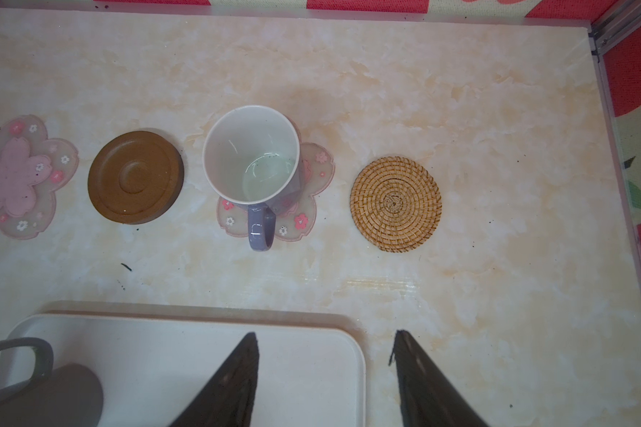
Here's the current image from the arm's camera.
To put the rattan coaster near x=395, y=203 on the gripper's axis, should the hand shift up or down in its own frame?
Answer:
down
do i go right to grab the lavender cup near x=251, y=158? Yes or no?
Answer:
no
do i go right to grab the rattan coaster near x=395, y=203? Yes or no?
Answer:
yes
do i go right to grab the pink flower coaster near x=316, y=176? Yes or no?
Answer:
no
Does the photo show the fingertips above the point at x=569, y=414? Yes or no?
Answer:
yes
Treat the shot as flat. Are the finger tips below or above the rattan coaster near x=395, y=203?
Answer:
below
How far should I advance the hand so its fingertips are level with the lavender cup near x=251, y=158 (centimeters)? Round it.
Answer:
23cm
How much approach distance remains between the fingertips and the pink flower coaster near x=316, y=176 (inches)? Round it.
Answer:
9in
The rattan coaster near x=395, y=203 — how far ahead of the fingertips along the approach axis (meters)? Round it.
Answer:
0.20m
